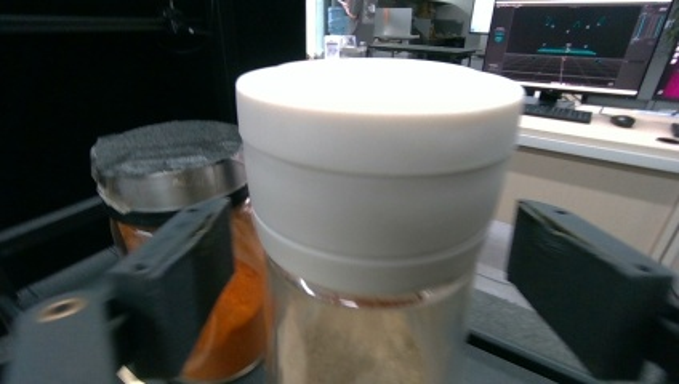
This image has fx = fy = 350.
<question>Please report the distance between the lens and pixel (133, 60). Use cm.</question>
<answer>115 cm</answer>
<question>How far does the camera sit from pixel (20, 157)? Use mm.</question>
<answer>963 mm</answer>
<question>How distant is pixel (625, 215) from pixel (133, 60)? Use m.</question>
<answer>1.82 m</answer>
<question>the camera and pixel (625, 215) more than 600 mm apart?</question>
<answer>yes</answer>
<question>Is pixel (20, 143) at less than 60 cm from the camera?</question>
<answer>no</answer>
